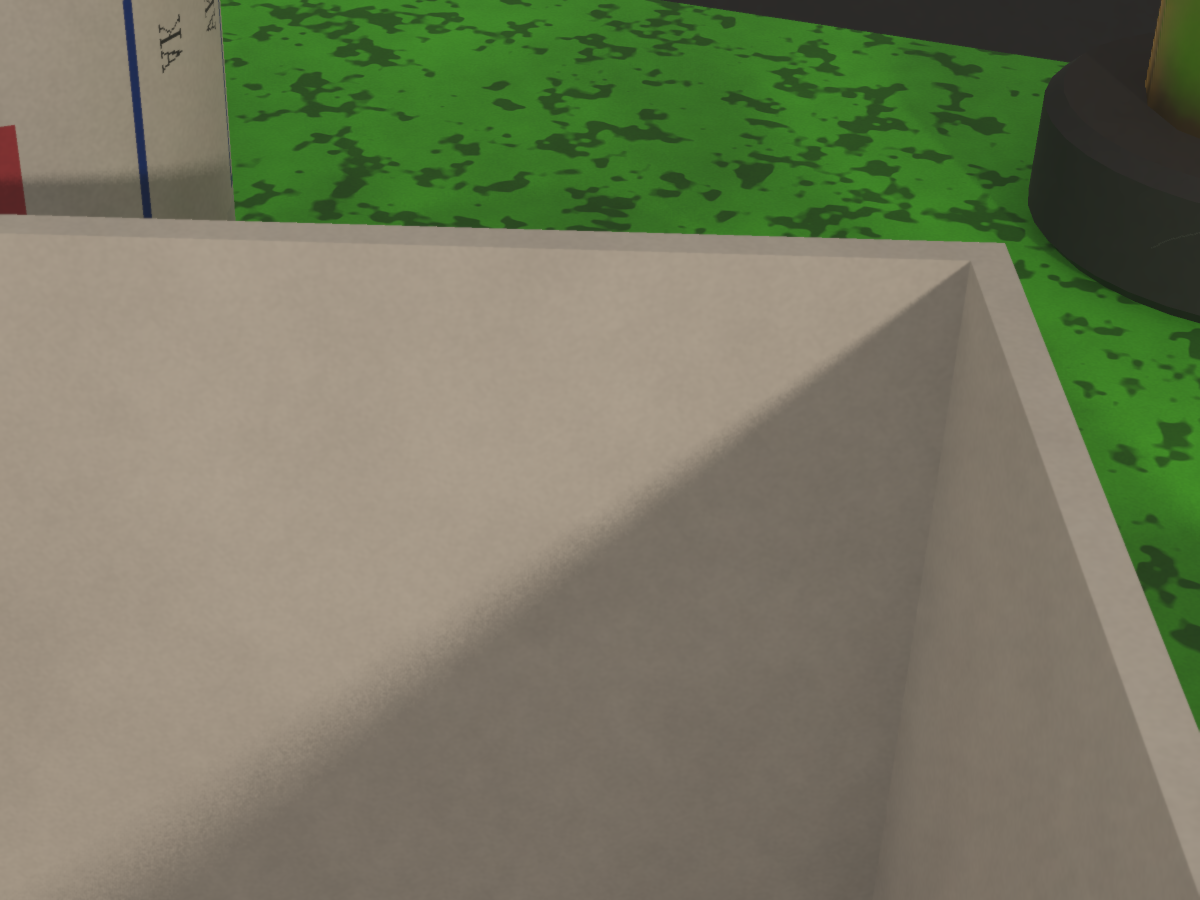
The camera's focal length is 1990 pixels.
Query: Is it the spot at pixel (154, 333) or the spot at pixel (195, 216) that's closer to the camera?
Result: The spot at pixel (154, 333) is nearer the lens.
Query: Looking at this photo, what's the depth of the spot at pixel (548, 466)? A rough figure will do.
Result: 24 centimeters, roughly.
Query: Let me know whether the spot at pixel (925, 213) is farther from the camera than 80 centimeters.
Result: no
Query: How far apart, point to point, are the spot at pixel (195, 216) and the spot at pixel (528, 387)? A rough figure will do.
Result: 8 centimeters
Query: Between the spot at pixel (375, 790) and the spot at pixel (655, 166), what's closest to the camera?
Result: The spot at pixel (375, 790) is closer to the camera.
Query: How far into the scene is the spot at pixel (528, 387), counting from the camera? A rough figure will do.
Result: Approximately 23 centimeters.
